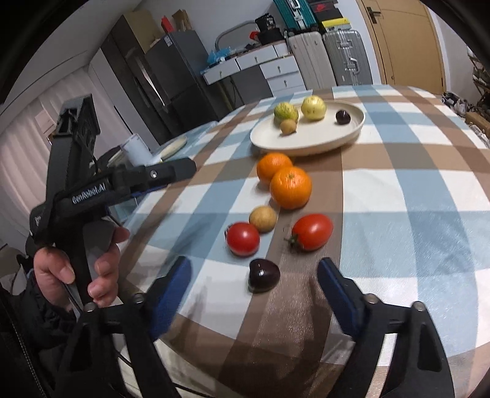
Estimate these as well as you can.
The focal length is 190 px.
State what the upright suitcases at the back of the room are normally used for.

They are normally used for carrying clothes and belongings when travelling.

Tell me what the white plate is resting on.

The white plate is on a table covered with a checked tablecloth.

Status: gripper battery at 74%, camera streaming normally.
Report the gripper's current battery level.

74%

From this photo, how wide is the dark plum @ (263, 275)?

around 25mm

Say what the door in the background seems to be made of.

The door seems to be made of wood.

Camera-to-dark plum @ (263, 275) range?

around 136mm

